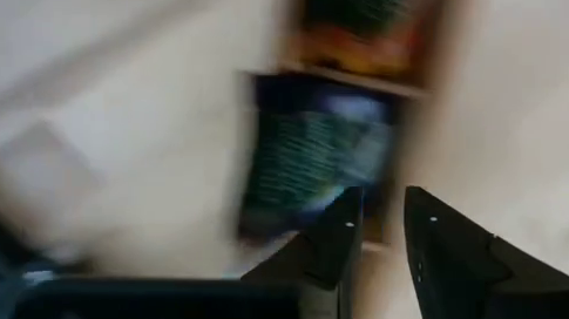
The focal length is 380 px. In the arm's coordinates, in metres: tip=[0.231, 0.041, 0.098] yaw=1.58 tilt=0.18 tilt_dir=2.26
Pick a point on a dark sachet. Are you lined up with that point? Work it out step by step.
Dark sachet: pixel (317, 163)
Going straight down, the gripper lands at: (341, 149)
Gap right in the image ≈ -0.011 m
Gap up in the image ≈ -0.006 m
Image right, in the arm's axes = (cos(yaw), sin(yaw)) = (cos(1.58), sin(1.58)) = (-0.009, 1.000)
Image up, in the arm's axes = (-sin(yaw), cos(yaw)) = (-1.000, -0.009)
Move = gap right × image right + gap up × image up = -0.011 × (-0.009, 1.000) + (-0.006) × (-1.000, -0.009) = (0.006, -0.011) m
Goal = tip + move = (0.231, 0.041) + (0.006, -0.011) = (0.237, 0.030) m
Length of the move = √(0.006² + (-0.011)²) = 0.013 m
Lined up (within 0.02 m)? 0.013 < 0.02, so yes
